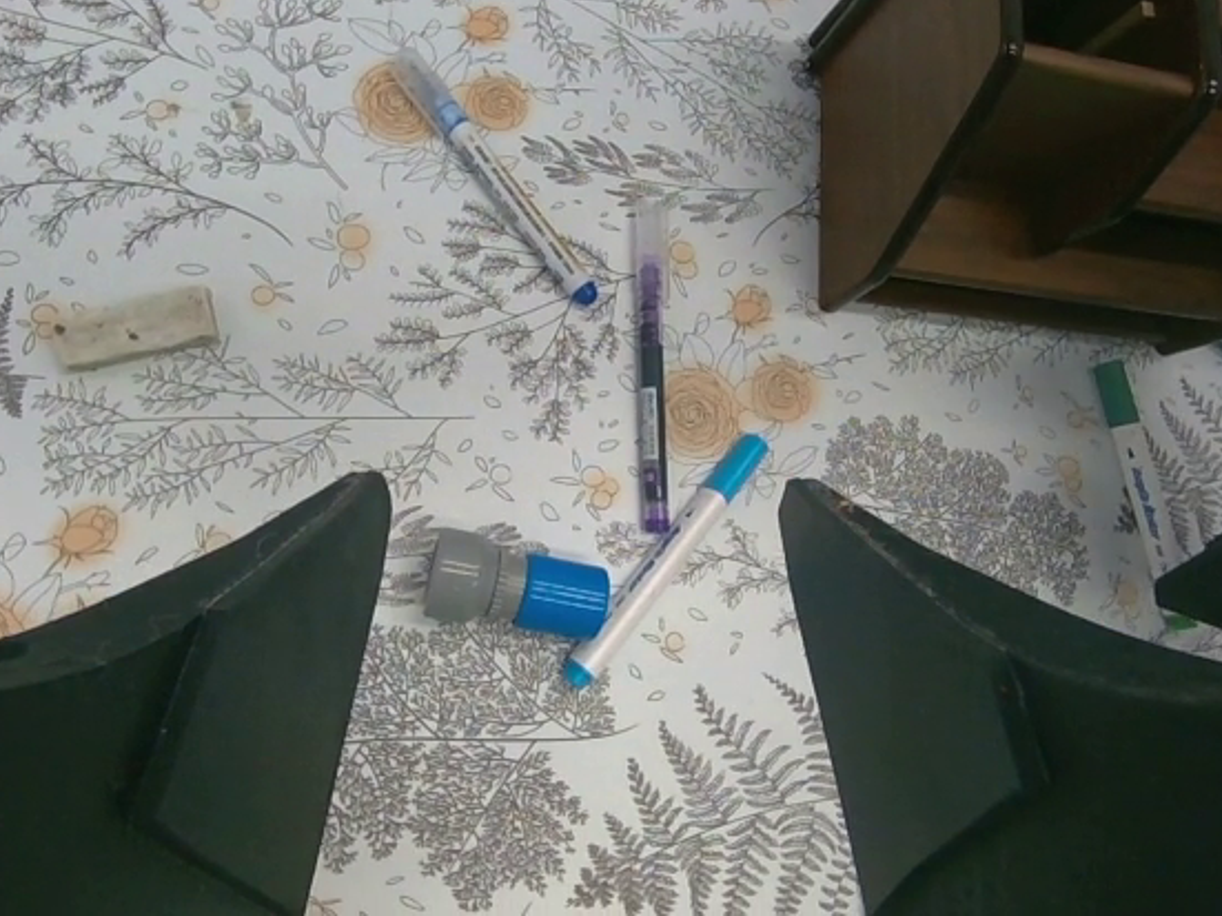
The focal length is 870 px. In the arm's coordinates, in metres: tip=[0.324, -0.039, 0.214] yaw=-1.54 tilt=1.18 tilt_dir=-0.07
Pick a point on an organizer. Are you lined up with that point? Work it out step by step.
Organizer: at (1067, 72)
Spot straight below the gripper: (482, 574)
Error right in the image: about 0.176 m
Error up in the image: about 0.157 m
Image right, in the arm's axes = (cos(yaw), sin(yaw)) = (cos(-1.54), sin(-1.54)) = (0.031, -1.000)
Image up, in the arm's axes = (-sin(yaw), cos(yaw)) = (1.000, 0.031)
Move = error right * image right + error up * image up = 0.176 * (0.031, -1.000) + 0.157 * (1.000, 0.031) = (0.162, -0.171) m
Goal = tip + move = (0.324, -0.039) + (0.162, -0.171) = (0.486, -0.210) m
Distance to move = sqrt(0.162^2 + (-0.171)^2) = 0.236 m
Lined up (within 0.02 m)? 0.236 >= 0.02, so no
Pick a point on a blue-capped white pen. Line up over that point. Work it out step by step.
Blue-capped white pen: at (744, 460)
Spot straight below the gripper: (482, 574)
Error right in the image: about 0.107 m
Error up in the image: about 0.050 m
Image right, in the arm's axes = (cos(yaw), sin(yaw)) = (cos(-1.54), sin(-1.54)) = (0.031, -1.000)
Image up, in the arm's axes = (-sin(yaw), cos(yaw)) = (1.000, 0.031)
Move = error right * image right + error up * image up = 0.107 * (0.031, -1.000) + 0.050 * (1.000, 0.031) = (0.053, -0.105) m
Goal = tip + move = (0.324, -0.039) + (0.053, -0.105) = (0.377, -0.144) m
Distance to move = sqrt(0.053^2 + (-0.105)^2) = 0.118 m
Already lined up (within 0.02 m)? 0.118 >= 0.02, so no
